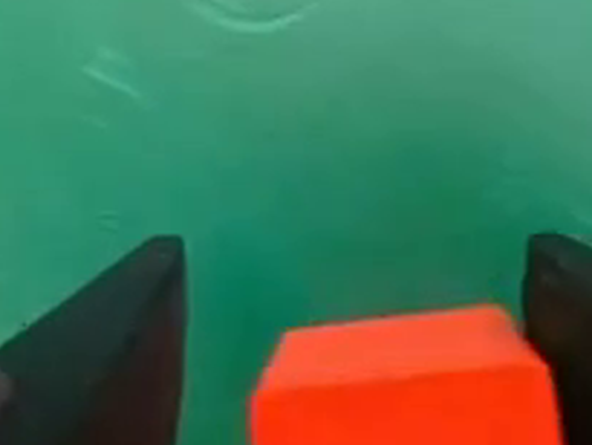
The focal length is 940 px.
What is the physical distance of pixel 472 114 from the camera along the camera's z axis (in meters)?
0.12

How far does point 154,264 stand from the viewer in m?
0.10

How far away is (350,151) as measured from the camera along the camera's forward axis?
0.394 feet

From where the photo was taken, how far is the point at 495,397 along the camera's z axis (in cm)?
8.3

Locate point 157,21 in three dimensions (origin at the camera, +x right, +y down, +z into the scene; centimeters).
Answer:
(-1.9, -2.7, 12.1)

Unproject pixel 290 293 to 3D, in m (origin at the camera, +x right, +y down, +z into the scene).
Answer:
(-0.001, 0.009, 0.123)

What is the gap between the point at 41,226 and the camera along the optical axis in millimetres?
125

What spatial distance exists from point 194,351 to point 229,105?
1.28 inches

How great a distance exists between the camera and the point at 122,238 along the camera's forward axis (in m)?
0.12

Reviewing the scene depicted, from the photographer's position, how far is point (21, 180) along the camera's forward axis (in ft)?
0.41

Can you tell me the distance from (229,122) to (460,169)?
30 millimetres

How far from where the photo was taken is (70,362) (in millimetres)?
73

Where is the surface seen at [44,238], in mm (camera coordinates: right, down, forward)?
(-34, 2, 125)

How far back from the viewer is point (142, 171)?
0.12 meters
